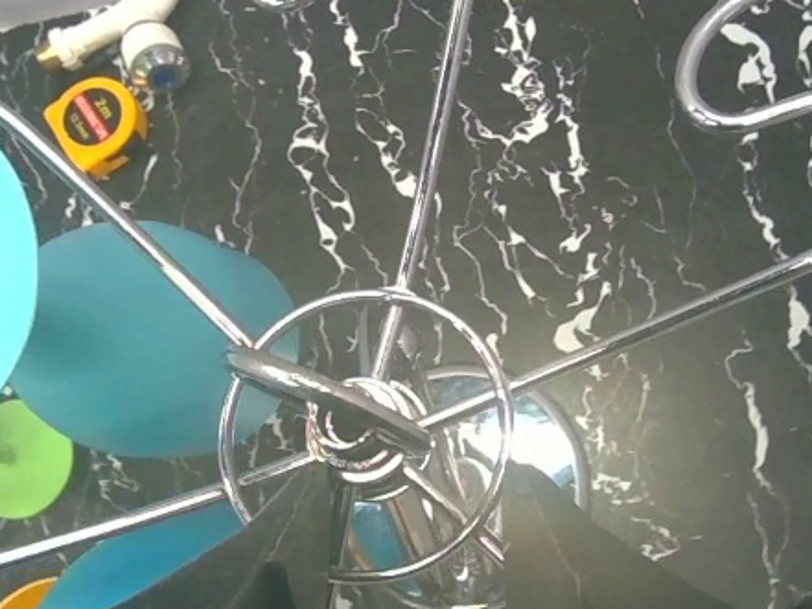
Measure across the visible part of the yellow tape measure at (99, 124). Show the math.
True size ≈ 5.9 cm
Endpoints: (69, 88), (126, 156)
Apparent size = sqrt((126 - 69)^2 + (156 - 88)^2) = 89 px
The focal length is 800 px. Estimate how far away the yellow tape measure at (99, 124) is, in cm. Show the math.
Depth = focal length * true size / apparent size = 800 * 5.9 / 89 = 53.0 cm
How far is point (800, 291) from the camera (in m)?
0.463
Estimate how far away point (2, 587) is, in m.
0.489
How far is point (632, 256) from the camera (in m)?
0.477
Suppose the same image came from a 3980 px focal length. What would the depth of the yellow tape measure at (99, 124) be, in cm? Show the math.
Depth = focal length * true size / apparent size = 3980 * 5.9 / 89 = 263.8 cm
